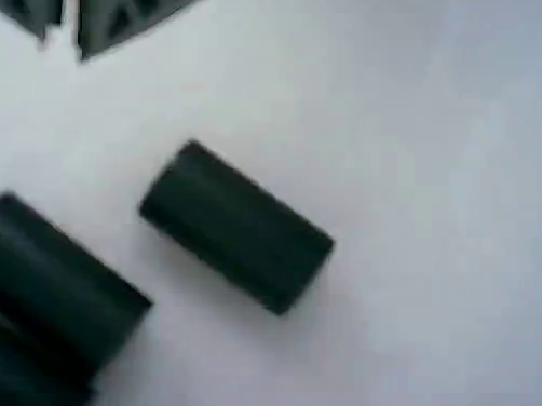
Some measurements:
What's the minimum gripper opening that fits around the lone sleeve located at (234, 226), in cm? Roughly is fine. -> 4 centimetres
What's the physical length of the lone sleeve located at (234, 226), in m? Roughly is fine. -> 0.07 metres
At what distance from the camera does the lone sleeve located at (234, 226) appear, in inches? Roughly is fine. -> 7 inches
